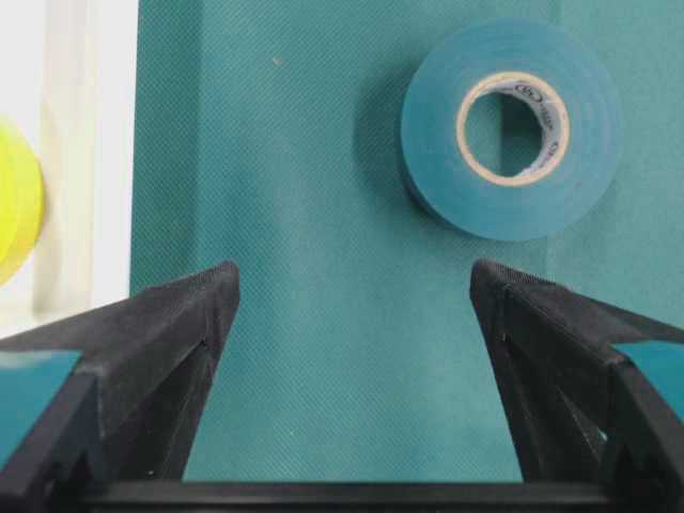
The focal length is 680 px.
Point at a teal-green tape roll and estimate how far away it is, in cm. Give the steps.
Pixel: (528, 61)
Opposite edges: (401, 129), (622, 129)
Span in the image = 622 − 401 = 221 px
True span ≈ 7.1 cm
Depth = focal length × true span / span in the image = 680 × 7.1 / 221 = 21.8 cm
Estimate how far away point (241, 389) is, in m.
0.228
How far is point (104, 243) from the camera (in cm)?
18.6
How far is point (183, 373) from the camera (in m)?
0.140
